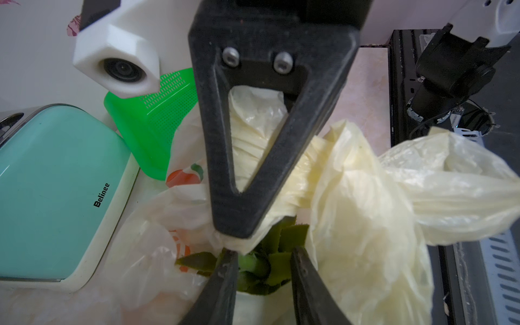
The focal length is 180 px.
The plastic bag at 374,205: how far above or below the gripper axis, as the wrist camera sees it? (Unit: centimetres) up by 3.7
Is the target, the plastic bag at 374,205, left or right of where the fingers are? right
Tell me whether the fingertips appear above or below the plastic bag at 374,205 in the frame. below
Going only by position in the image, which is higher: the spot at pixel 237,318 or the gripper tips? the gripper tips
